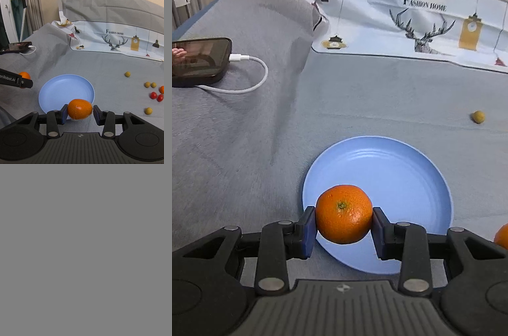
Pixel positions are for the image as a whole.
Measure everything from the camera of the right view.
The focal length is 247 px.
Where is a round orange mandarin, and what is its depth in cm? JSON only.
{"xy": [344, 214], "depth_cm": 12.7}
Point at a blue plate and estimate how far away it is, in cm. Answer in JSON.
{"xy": [385, 173], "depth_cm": 35.4}
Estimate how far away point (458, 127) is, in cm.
44.1
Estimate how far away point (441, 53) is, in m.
0.591
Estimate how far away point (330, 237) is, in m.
0.126
